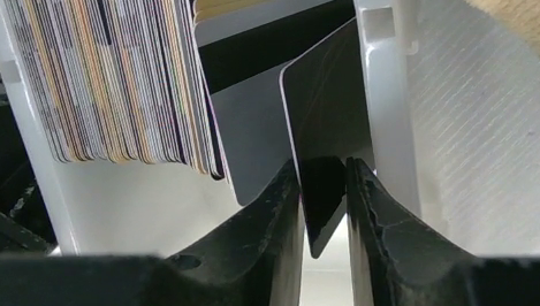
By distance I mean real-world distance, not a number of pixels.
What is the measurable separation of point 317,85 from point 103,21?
60 mm

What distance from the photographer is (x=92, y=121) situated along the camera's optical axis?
15.2cm

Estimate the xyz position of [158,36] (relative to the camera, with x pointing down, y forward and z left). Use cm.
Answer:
(-3.1, 13.2, 2.9)

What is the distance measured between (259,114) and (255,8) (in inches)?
1.12

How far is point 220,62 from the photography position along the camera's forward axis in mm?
128

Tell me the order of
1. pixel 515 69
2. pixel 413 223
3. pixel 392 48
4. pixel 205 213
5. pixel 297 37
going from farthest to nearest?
pixel 205 213 > pixel 515 69 > pixel 297 37 > pixel 392 48 > pixel 413 223

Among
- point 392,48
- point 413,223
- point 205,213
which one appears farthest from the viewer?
point 205,213

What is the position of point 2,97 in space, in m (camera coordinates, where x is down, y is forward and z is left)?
(-0.019, 0.179, 0.090)

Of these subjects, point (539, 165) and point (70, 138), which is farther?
point (539, 165)

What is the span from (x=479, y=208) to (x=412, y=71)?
64mm

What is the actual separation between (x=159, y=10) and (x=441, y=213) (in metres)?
0.142

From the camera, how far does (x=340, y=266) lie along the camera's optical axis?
0.232 metres

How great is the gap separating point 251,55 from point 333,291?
141 millimetres

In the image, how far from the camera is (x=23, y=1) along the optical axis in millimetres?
143

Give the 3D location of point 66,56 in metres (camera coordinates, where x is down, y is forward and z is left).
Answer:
(-0.027, 0.146, 0.057)

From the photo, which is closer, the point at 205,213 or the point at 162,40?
the point at 162,40

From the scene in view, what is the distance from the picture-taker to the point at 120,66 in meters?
0.140

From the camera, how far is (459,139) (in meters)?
0.192

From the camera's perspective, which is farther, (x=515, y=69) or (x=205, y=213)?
(x=205, y=213)

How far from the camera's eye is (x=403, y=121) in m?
0.124

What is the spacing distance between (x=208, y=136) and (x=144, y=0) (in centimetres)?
3.9

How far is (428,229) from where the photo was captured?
0.091m

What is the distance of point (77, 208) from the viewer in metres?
0.169
